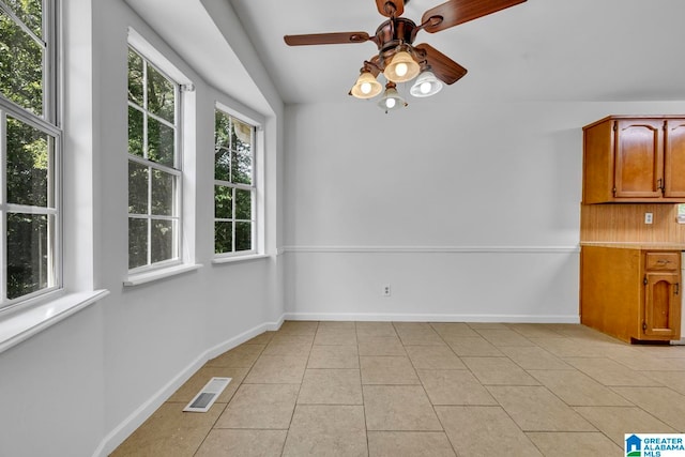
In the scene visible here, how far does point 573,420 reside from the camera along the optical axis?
169 centimetres

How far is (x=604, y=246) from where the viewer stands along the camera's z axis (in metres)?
3.06

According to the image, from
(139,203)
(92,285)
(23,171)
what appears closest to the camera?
(23,171)

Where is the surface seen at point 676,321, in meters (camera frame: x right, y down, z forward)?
(3.04, 0.85, 2.70)

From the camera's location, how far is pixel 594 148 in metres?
3.17

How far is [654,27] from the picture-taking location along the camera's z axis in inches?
83.5

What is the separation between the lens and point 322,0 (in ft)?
6.05

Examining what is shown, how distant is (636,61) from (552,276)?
214 cm

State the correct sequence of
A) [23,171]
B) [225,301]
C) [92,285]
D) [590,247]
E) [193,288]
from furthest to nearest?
[590,247], [225,301], [193,288], [92,285], [23,171]

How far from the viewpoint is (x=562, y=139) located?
3334mm

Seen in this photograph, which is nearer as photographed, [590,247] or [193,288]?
[193,288]

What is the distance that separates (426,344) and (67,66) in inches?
120

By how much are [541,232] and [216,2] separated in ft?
12.0

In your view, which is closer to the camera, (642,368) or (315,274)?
(642,368)

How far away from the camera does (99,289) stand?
1.37m

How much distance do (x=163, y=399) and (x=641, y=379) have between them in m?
3.27

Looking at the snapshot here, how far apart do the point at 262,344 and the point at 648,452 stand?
259 centimetres

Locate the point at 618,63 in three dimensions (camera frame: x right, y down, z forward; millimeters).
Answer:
(2383, -1425, 2570)

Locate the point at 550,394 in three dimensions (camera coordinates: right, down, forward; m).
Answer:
(1.36, 1.08, 1.94)

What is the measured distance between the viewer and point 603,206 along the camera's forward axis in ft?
10.7

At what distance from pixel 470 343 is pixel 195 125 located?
301cm

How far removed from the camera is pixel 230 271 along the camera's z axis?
8.61ft

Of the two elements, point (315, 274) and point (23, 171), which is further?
point (315, 274)
